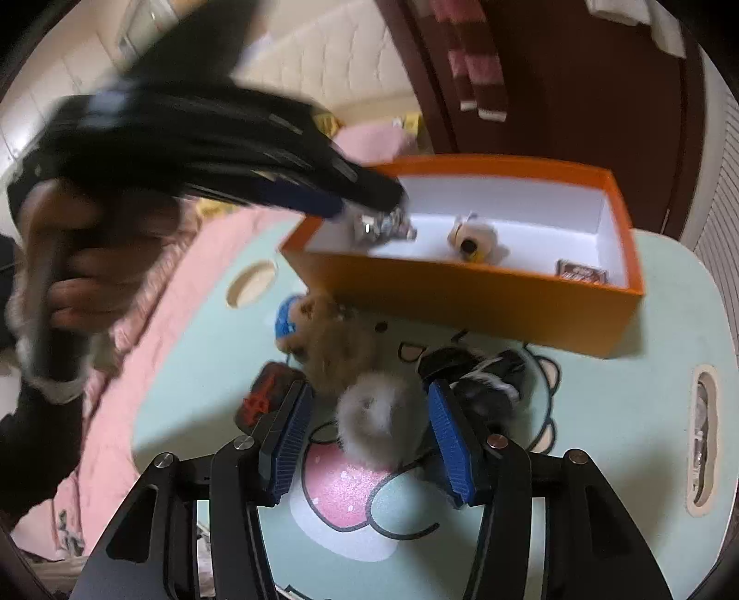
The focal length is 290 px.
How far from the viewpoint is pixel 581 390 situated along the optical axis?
0.424 ft

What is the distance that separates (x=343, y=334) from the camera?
186 mm

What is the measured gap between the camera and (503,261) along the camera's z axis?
8.11 inches

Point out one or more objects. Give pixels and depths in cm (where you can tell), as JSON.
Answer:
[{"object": "dark red pouch", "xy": [265, 397], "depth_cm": 17.7}, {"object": "brown fuzzy toy", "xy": [330, 350], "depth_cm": 17.7}, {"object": "black scrunchie", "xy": [484, 378]}, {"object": "orange box", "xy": [462, 295], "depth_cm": 15.3}, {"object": "desk", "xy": [614, 425]}, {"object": "fluffy white pom-pom ring", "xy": [374, 417]}]

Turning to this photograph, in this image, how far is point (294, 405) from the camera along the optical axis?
0.094m

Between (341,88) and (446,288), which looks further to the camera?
(341,88)

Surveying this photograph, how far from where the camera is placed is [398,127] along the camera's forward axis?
2.178 ft

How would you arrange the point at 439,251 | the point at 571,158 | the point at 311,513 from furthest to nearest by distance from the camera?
the point at 571,158 > the point at 439,251 > the point at 311,513

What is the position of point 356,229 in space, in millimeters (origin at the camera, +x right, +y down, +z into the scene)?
(-14, -85, 275)

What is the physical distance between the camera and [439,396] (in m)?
0.101

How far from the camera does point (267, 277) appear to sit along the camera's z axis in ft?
1.030

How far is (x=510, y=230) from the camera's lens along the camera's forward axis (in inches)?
8.62

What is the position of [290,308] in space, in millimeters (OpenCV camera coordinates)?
(-63, -5, 216)

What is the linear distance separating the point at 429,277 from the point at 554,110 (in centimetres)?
67.4

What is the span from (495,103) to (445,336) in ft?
1.869

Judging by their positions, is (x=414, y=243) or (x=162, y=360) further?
(x=162, y=360)

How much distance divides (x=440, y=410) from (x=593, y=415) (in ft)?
0.352

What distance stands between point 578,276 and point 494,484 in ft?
0.508
